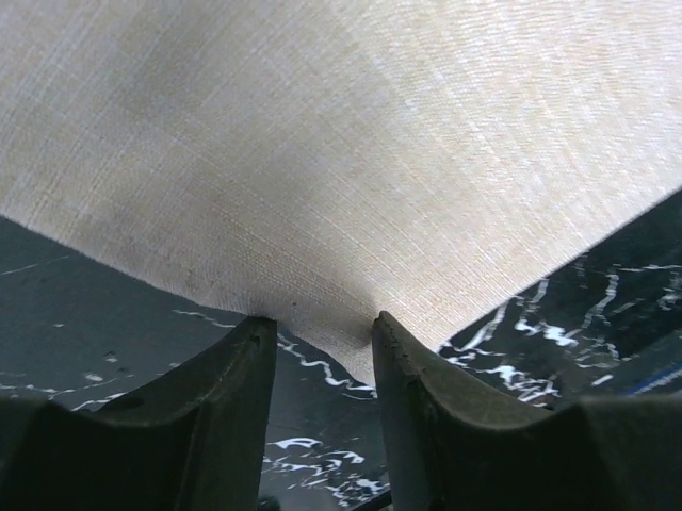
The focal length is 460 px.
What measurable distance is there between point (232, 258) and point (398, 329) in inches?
1.97

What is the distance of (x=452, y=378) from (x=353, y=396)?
138 millimetres

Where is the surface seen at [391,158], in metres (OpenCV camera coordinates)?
(0.013, -0.025, 0.121)

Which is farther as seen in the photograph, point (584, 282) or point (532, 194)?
point (584, 282)

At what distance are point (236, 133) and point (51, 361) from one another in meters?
0.099

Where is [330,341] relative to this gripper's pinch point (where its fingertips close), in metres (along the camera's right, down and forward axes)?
(0.002, 0.012, 0.020)

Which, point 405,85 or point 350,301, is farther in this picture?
point 350,301

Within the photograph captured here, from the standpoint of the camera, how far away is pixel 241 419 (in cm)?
8.8

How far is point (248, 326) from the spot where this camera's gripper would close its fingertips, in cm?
3.3

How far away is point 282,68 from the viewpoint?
0.317 feet

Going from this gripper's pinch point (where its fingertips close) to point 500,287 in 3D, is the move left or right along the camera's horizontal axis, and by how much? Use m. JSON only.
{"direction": "right", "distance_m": 0.066}

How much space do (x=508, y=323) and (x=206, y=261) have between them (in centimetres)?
14.1

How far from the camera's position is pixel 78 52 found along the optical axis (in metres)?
0.084

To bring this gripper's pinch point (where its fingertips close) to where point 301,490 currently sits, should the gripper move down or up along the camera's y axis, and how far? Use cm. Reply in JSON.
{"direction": "down", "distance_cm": 13.3}

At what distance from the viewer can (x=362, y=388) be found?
0.214 m

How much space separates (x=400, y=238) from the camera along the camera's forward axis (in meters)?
0.142

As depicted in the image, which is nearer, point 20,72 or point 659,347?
point 20,72

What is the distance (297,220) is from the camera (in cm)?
12.7

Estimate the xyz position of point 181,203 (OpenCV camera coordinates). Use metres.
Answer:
(-0.040, -0.013, 0.114)

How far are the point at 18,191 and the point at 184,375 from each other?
0.058 meters

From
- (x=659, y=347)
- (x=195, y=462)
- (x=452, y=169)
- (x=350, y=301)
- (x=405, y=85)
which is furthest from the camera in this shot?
(x=659, y=347)

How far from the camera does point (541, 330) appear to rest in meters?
0.222

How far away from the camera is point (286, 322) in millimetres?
158

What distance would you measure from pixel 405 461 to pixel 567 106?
101 mm

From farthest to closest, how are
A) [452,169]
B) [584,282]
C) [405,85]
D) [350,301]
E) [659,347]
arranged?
[659,347]
[584,282]
[350,301]
[452,169]
[405,85]

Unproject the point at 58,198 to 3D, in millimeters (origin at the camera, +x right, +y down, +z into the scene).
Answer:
(-65, -13, 104)

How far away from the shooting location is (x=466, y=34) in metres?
0.102
